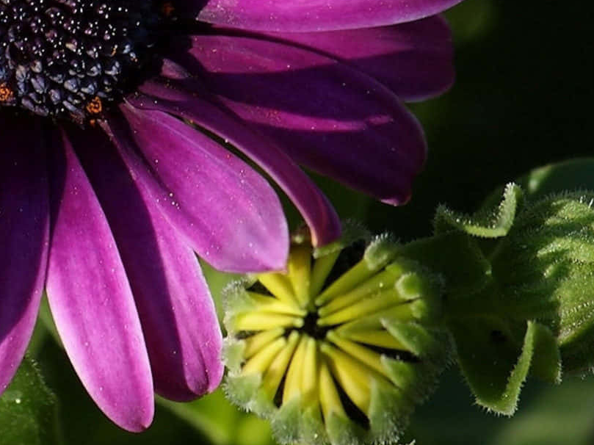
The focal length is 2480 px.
the green flower bud at pixel (335, 344) observed depth: 0.143 meters.
point (275, 86) z-depth: 0.153 meters.
point (85, 48) depth: 0.159 meters.
camera depth of point (322, 310): 0.144 meters.
